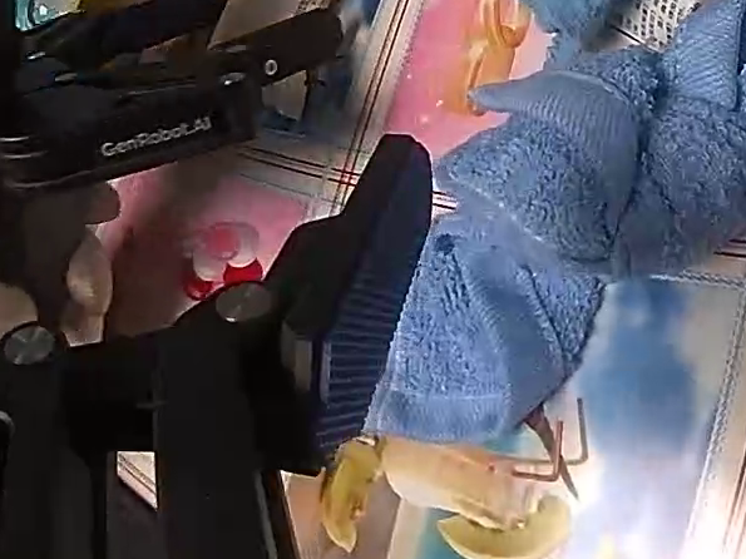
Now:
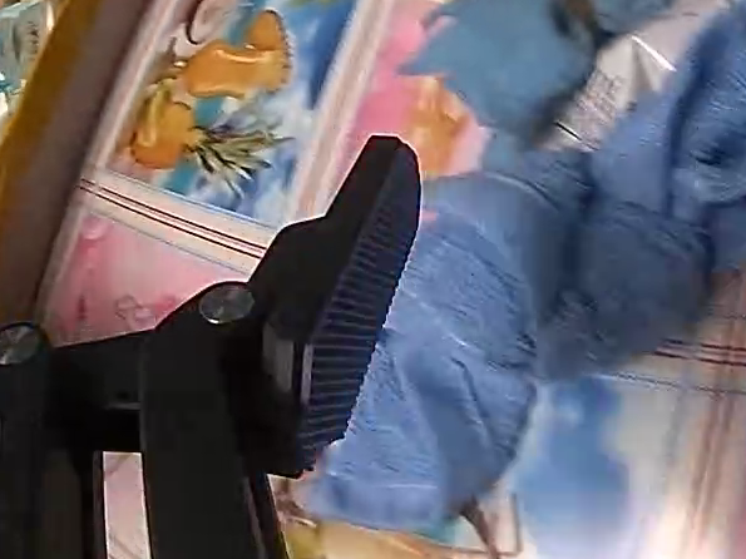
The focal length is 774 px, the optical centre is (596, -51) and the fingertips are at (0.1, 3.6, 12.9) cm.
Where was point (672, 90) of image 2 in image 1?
out of view
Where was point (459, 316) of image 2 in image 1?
[535, 211]
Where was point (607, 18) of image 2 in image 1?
out of view
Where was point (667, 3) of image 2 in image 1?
out of view
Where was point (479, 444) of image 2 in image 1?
[546, 351]
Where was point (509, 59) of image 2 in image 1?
out of view
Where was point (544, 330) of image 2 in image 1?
[621, 222]
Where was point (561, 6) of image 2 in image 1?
out of view
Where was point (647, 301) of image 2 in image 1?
[719, 193]
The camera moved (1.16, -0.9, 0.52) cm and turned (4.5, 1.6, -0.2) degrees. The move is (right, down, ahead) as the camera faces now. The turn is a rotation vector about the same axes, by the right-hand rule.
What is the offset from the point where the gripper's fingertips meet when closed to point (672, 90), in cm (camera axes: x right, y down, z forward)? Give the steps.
Same point in image 1: out of view, so can't triangulate
Depth ~ 17.7 cm
Right of the camera = (x - centre x) * depth / focal length = (672 - 596) * 17.7 / 774 = 1.7 cm
Down from the camera = (y - centre y) * depth / focal length = (90 - (-51)) * 17.7 / 774 = 3.2 cm
Offset = (right, down, depth) - fingertips = (1.7, 3.2, 17.7) - (0.1, 3.6, 12.9) = (1.6, -0.4, 4.8) cm
Between the fingers? no
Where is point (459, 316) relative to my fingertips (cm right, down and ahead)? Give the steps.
Same point in image 1: (535, 211)
Lens distortion: too large to triangulate
Depth ~ 15.3 cm
Right of the camera ~ -3.0 cm
Down from the camera ~ 8.0 cm
Offset = (right, down, depth) - fingertips = (-3.0, 8.0, 15.3) - (0.1, 3.6, 12.9) = (-3.1, 4.4, 2.4) cm
Between the fingers? no
